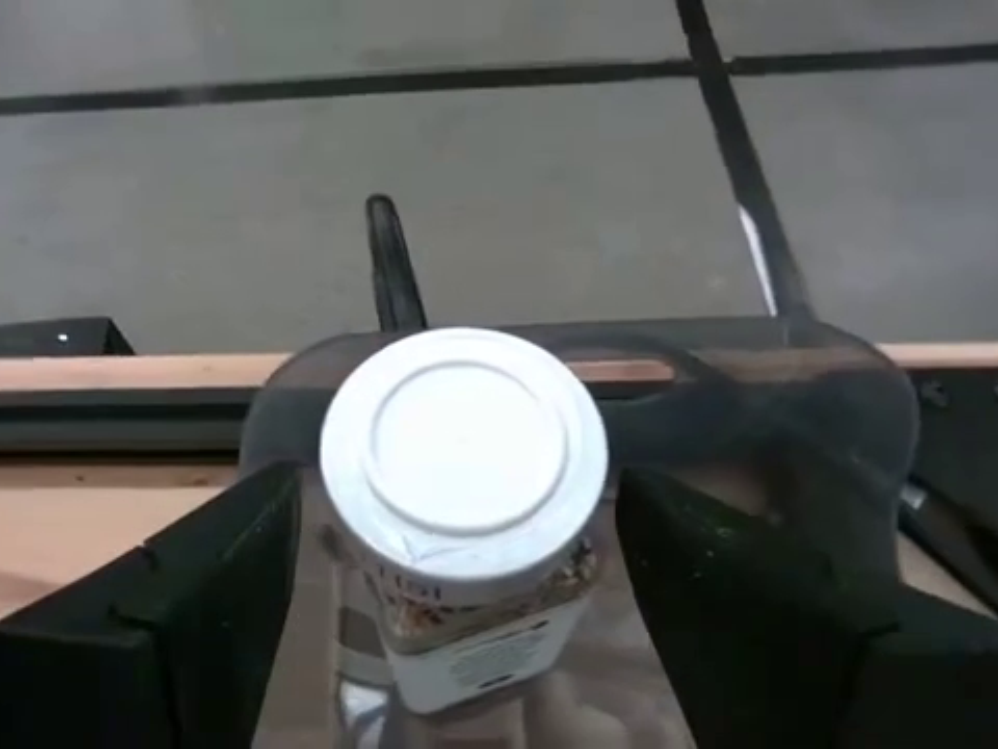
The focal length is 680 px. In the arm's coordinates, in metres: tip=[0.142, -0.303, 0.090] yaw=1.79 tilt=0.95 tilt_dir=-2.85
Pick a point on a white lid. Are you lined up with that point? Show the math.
White lid: pixel (460, 442)
Where the gripper would land if lowered straight down: (465, 492)
Error right in the picture: about -0.001 m
Error up in the picture: about 0.005 m
Picture right, in the arm's axes = (cos(yaw), sin(yaw)) = (cos(1.79), sin(1.79)) = (-0.217, 0.976)
Picture up, in the arm's axes = (-sin(yaw), cos(yaw)) = (-0.976, -0.217)
Move = error right * picture right + error up * picture up = -0.001 * (-0.217, 0.976) + 0.005 * (-0.976, -0.217) = (-0.005, -0.002) m
New position = tip + move = (0.142, -0.303) + (-0.005, -0.002) = (0.137, -0.305) m
Length of the move = sqrt((-0.005)^2 + (-0.002)^2) = 0.005 m
Lined up (within 0.02 m)? 0.005 < 0.02, so yes
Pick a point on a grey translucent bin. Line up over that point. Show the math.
Grey translucent bin: pixel (784, 429)
Where the gripper would land if lowered straight down: (465, 492)
Error right in the picture: about 0.085 m
Error up in the picture: about 0.041 m
Picture right, in the arm's axes = (cos(yaw), sin(yaw)) = (cos(1.79), sin(1.79)) = (-0.217, 0.976)
Picture up, in the arm's axes = (-sin(yaw), cos(yaw)) = (-0.976, -0.217)
Move = error right * picture right + error up * picture up = 0.085 * (-0.217, 0.976) + 0.041 * (-0.976, -0.217) = (-0.058, 0.074) m
New position = tip + move = (0.142, -0.303) + (-0.058, 0.074) = (0.084, -0.229) m
Length of the move = sqrt((-0.058)^2 + 0.074^2) = 0.094 m
Lined up before the move (within 0.02 m)? 0.094 >= 0.02, so no
